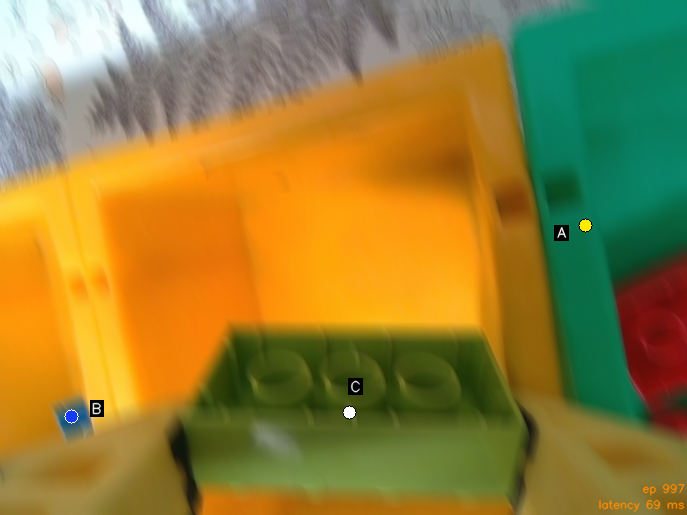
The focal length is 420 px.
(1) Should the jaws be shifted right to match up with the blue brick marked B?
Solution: nope
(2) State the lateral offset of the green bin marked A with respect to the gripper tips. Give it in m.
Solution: right 0.047
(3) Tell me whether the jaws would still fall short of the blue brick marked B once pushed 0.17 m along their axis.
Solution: nope
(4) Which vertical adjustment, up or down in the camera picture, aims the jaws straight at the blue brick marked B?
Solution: down
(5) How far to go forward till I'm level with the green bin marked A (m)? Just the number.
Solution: 0.008
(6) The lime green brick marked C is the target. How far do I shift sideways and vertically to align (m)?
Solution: left 0.001, then up 0.008
